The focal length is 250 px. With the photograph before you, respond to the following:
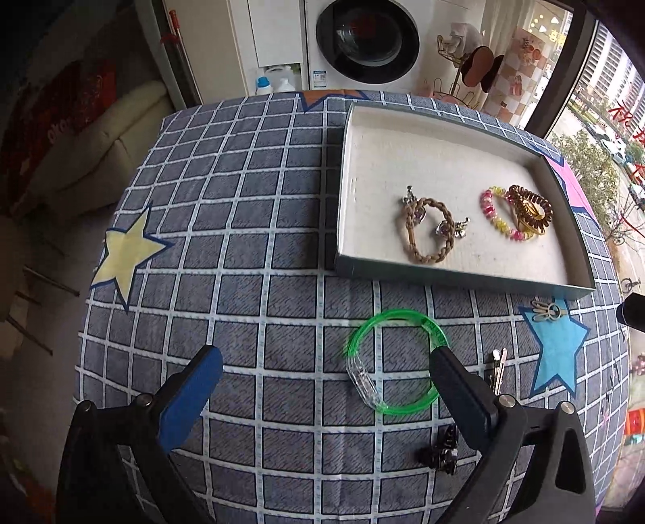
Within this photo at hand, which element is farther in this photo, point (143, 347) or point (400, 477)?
point (143, 347)

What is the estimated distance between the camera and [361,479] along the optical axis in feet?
0.429

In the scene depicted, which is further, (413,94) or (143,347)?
(413,94)

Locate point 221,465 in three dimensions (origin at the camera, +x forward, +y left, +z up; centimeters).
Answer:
(13.4, 7.8, -14.3)

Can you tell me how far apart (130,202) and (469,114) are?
51.7 centimetres

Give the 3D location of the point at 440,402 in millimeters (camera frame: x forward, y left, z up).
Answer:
(152, -85, -93)

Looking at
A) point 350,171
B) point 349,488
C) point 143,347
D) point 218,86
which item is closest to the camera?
point 349,488

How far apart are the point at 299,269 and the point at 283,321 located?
4.3 centimetres

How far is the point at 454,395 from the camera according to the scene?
3.11 inches

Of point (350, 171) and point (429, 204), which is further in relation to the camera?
point (350, 171)

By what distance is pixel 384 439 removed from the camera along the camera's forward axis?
0.471ft

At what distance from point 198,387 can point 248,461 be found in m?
0.107

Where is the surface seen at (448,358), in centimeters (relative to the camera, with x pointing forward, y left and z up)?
(9.1, -5.2, -3.5)

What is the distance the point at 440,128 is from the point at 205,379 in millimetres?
335

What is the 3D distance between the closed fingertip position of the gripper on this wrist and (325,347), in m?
0.044

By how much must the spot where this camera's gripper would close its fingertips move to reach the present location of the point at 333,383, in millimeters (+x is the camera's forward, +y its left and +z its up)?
(30, -6, -40)

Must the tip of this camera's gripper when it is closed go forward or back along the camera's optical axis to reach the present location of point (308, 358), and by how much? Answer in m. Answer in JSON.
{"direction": "forward", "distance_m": 0.038}

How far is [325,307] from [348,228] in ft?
0.230

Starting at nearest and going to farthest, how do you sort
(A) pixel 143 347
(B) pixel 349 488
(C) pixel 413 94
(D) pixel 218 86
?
(B) pixel 349 488 → (A) pixel 143 347 → (D) pixel 218 86 → (C) pixel 413 94

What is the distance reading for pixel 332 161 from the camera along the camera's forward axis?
24.3cm

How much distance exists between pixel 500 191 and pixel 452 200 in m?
0.070

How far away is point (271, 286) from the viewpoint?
0.190 m

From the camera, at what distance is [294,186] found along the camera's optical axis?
23.0 cm

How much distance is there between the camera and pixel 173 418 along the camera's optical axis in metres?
0.060

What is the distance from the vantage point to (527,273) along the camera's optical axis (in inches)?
7.32

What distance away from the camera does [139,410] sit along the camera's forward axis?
55 mm

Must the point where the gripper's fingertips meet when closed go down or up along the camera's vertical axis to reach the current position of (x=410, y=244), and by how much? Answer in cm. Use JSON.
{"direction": "up", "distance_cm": 6.0}
